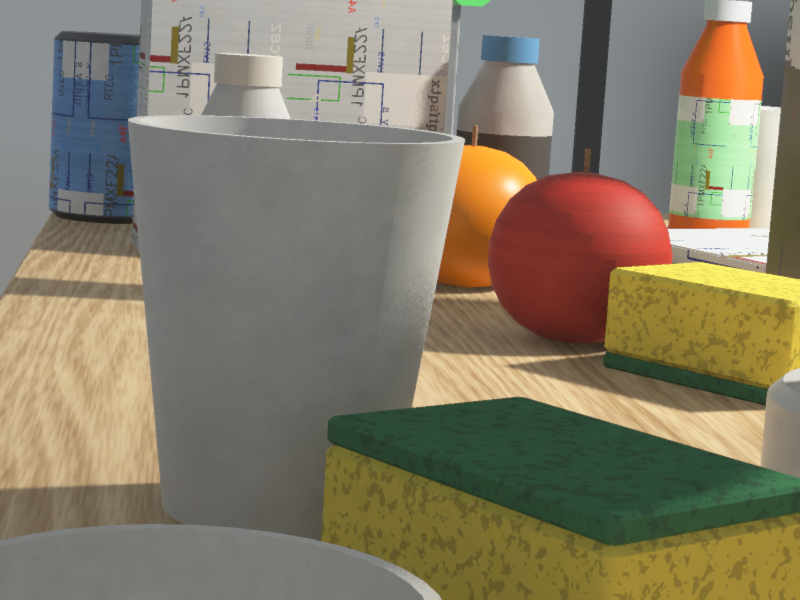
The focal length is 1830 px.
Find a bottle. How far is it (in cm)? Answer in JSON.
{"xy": [717, 124], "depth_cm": 116.8}
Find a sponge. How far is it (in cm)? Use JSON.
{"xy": [704, 327], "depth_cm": 67.5}
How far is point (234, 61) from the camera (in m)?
0.799
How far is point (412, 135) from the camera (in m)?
0.493
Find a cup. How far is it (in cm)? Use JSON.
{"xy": [280, 298], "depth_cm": 43.5}
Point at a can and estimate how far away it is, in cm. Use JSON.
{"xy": [93, 126], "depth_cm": 106.4}
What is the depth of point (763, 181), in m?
1.248
